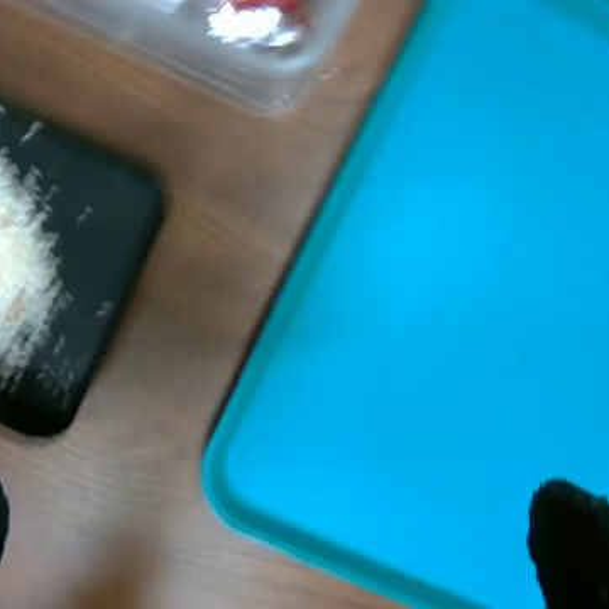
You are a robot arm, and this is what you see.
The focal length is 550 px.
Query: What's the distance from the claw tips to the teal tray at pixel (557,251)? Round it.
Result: Looks like 0.35 meters.
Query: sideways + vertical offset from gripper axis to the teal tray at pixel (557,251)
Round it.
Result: The gripper should go 0.19 meters right and 0.06 meters down.
